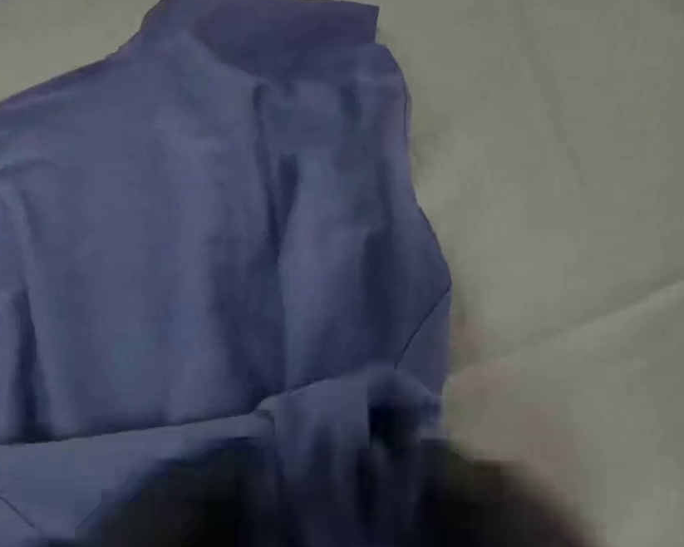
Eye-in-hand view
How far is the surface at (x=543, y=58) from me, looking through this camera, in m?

0.273 metres

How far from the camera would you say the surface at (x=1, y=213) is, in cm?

21.8 centimetres

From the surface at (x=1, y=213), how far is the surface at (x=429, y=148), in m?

0.237 metres

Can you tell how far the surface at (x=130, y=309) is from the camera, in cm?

18.4 centimetres

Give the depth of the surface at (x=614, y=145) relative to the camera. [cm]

22.0 centimetres

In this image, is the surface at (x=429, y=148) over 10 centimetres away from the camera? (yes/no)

yes

